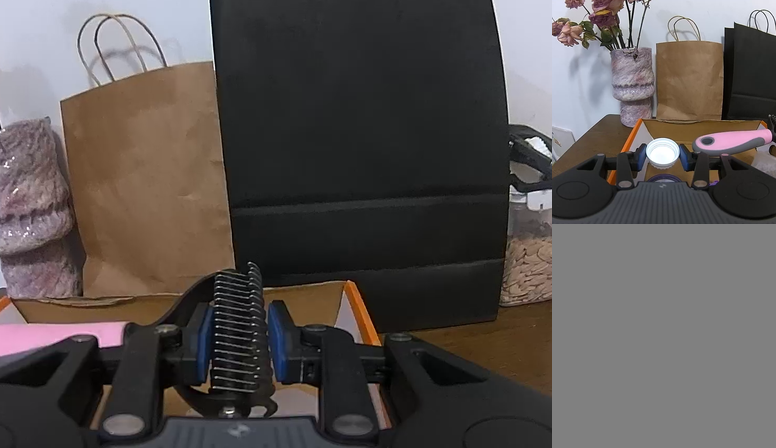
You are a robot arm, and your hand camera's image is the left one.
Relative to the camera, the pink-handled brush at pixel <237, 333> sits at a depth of 0.12 m.
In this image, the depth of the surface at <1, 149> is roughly 0.34 m.
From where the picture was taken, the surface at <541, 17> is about 0.35 m away.
